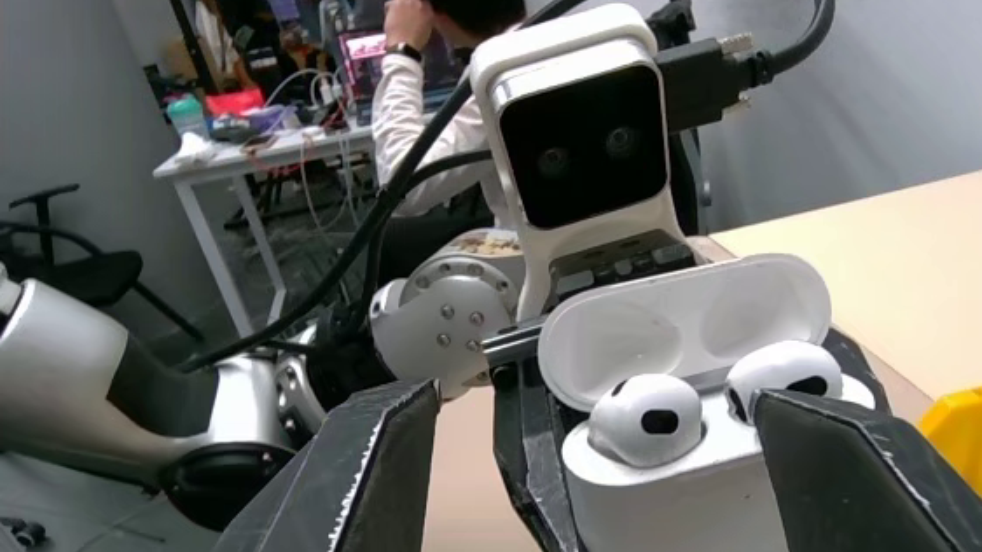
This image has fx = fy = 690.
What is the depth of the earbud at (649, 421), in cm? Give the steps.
Physical size ~ 1.9 cm
Edges: (589, 421), (701, 421)
Size in the image = 701 - 589 = 112 px
Depth = focal length * physical size / size in the image = 690 * 1.9 / 112 = 11.7 cm
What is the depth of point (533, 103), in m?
0.155
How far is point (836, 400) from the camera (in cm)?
9.1
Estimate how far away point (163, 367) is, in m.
0.301
